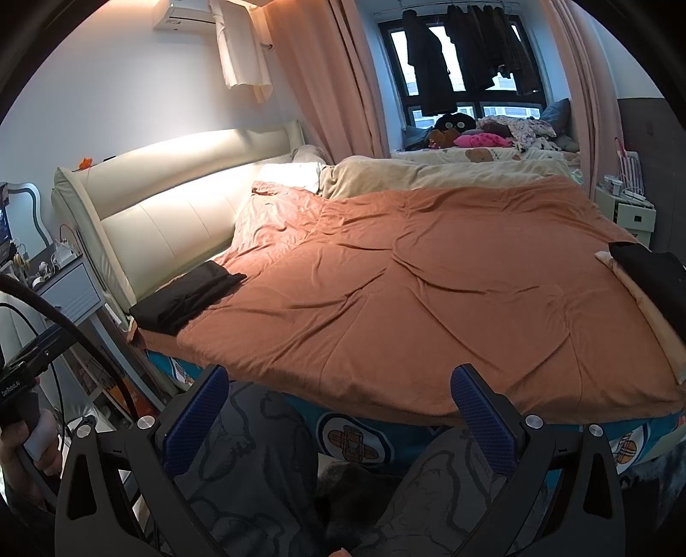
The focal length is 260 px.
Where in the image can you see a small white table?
(631, 210)

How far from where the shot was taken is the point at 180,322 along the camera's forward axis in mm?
562

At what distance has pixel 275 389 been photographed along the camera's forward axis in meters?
0.399

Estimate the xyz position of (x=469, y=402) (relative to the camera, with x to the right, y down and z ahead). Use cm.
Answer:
(5.4, 4.4, 9.2)

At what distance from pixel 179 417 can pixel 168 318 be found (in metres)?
0.602

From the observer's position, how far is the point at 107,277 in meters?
0.635

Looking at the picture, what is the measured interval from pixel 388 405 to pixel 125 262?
1.119 metres

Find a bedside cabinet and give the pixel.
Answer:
[71, 291]

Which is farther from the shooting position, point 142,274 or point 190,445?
point 142,274

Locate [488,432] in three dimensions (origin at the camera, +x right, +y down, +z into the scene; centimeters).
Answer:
(5.4, 4.9, 7.3)

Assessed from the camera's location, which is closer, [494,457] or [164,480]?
[164,480]

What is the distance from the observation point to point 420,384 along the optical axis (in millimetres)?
311

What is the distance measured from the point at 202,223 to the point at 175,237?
0.160 m

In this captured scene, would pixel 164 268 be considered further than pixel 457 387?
Yes

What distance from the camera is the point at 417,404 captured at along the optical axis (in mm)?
294

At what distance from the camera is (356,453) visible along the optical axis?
42.1 cm

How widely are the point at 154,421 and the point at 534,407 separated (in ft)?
1.106

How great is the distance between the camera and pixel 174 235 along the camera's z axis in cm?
103.5

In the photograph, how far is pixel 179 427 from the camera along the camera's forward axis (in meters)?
0.066
